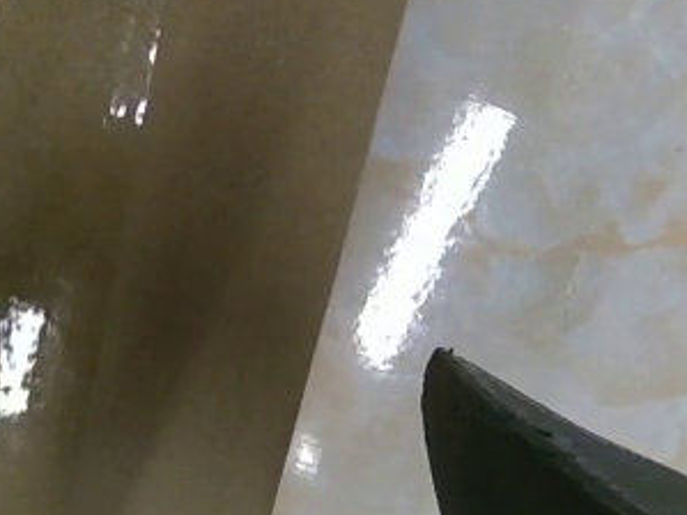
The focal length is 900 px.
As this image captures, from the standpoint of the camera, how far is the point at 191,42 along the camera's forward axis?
10.7 centimetres

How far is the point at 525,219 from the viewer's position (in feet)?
0.72

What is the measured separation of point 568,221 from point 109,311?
13.4 centimetres

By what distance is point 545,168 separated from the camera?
216mm

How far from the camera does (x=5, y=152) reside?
108mm

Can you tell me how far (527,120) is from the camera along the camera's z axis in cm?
21.2

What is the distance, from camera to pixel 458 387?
13.2 centimetres

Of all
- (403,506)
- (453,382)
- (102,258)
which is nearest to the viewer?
(102,258)

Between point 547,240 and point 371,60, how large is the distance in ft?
0.40

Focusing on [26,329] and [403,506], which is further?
[403,506]

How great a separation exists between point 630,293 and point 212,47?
15.0 centimetres

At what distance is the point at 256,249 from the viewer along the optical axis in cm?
11.5

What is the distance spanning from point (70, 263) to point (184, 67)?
0.03 meters

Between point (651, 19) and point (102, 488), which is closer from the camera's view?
point (102, 488)

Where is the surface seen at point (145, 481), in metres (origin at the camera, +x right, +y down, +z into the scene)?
(-0.028, 0.031, 0.123)

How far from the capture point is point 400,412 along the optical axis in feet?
0.76

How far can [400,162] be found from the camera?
211 mm

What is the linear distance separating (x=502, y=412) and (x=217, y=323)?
38 millimetres

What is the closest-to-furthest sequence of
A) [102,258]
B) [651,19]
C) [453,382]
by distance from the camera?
[102,258] → [453,382] → [651,19]

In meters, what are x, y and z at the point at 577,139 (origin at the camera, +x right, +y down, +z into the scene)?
(0.052, -0.027, 0.214)

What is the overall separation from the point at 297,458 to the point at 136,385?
0.390 ft

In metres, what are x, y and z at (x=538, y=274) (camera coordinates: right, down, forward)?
(0.045, 0.004, 0.223)

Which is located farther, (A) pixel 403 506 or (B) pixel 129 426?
(A) pixel 403 506
